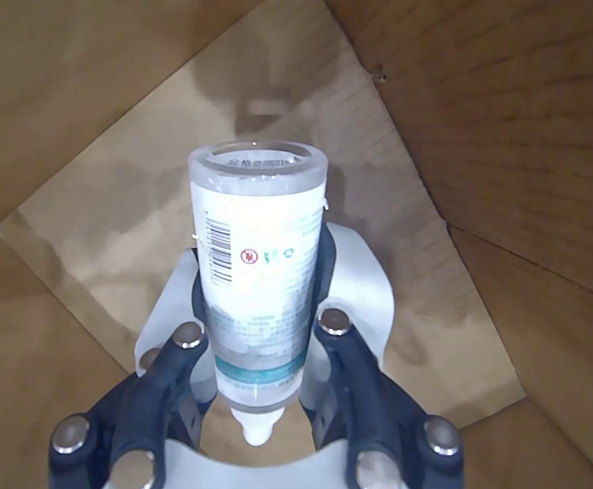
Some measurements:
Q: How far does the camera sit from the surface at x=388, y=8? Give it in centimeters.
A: The depth is 9.8 cm.
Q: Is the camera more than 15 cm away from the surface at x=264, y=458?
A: yes
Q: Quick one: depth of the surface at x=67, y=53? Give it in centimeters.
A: Estimated at 8.3 cm.
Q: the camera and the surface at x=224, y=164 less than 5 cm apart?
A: no
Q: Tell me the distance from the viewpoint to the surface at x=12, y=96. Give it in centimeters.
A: Maybe 8.3 cm.
